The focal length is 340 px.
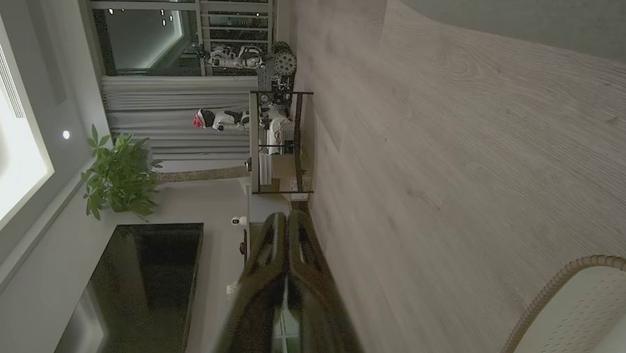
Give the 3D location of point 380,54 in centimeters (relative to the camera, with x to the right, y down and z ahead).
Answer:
(24.1, -43.8, 124.6)

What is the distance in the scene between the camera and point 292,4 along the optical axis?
3205mm

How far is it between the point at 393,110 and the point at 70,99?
366.9 cm

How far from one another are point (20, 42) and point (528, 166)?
147.85 inches

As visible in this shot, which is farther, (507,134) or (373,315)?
(373,315)

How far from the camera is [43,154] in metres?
2.919

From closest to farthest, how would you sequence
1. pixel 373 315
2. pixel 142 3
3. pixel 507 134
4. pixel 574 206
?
pixel 574 206
pixel 507 134
pixel 373 315
pixel 142 3

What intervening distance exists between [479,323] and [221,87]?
3.442 m

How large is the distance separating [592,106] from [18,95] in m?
3.636

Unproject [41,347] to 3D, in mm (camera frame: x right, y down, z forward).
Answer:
(-1612, 1019, 1897)

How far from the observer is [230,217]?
2.926 metres

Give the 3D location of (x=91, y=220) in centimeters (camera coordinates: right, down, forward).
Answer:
(-193.1, 38.6, 283.2)

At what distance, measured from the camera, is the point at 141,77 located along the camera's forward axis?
140.12 inches

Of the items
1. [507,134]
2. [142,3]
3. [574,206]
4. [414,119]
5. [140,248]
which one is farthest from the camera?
[142,3]

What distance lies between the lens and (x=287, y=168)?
100.41 inches

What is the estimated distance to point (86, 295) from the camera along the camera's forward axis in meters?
2.112

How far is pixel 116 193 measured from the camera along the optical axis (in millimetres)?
2889

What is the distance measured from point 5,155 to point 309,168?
256.0 cm

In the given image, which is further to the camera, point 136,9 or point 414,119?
point 136,9

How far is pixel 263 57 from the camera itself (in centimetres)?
317.1

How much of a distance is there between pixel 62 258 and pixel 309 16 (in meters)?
2.602

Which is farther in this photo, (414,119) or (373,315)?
(373,315)

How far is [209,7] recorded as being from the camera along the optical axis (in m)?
3.456
